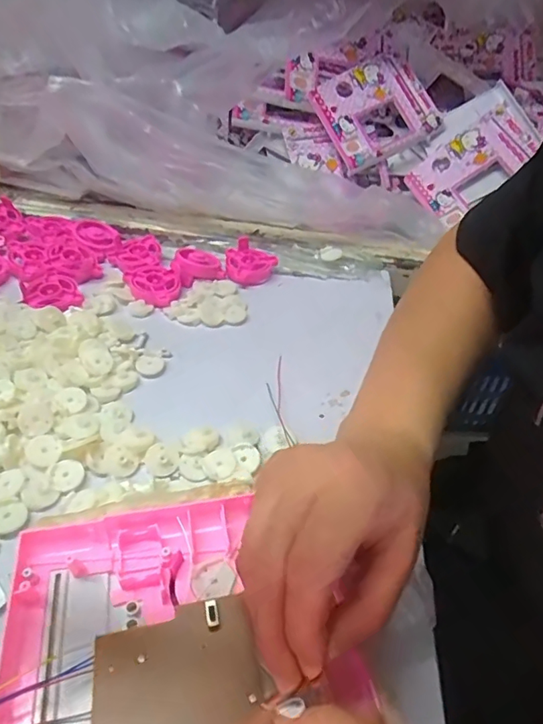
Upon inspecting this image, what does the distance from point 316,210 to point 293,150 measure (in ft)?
0.435

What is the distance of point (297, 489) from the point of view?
0.217 meters

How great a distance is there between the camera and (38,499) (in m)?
0.328

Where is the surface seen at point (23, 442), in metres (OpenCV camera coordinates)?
(-0.172, 0.056, 0.353)

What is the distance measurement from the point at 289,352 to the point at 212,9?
0.448 m

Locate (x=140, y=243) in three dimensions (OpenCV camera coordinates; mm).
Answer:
(-140, -127, 544)

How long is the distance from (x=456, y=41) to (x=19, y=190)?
0.599m

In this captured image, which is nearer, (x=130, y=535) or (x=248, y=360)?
(x=130, y=535)

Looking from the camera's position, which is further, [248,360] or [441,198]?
[441,198]

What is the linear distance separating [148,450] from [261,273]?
9.58 inches

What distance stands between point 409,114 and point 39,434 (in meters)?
0.548

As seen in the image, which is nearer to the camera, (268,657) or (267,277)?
(268,657)

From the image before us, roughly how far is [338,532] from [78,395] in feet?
0.828

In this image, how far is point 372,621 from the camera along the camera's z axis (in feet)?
0.681

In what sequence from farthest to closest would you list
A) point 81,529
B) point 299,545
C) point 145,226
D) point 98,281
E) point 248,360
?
point 145,226
point 98,281
point 248,360
point 81,529
point 299,545

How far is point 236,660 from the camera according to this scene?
0.769 feet

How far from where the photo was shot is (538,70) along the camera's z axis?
0.697 m

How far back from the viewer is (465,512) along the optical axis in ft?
1.175

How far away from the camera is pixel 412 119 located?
61.9 cm

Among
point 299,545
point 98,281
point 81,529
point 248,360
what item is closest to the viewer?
point 299,545

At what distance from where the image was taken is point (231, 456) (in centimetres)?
35.9

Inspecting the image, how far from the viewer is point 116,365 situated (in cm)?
41.4

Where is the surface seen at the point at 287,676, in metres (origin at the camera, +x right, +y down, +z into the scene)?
(0.006, 0.127, 0.205)
